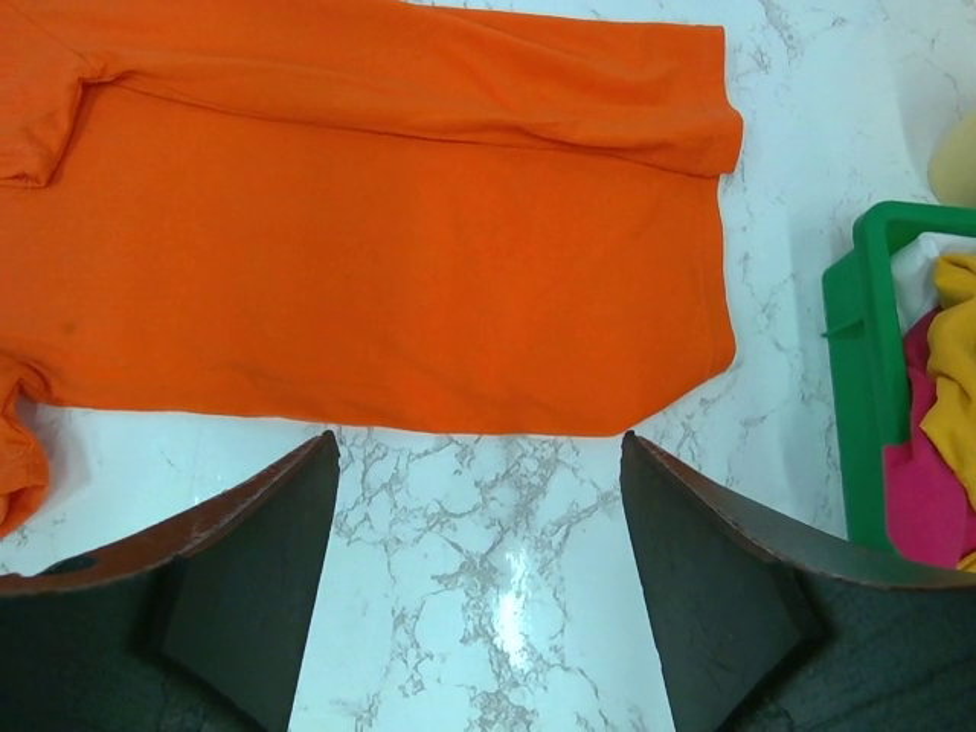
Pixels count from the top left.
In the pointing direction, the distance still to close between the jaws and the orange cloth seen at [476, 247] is 204 mm.
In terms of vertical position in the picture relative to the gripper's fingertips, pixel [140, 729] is further down.
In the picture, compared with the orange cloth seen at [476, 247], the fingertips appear lower.
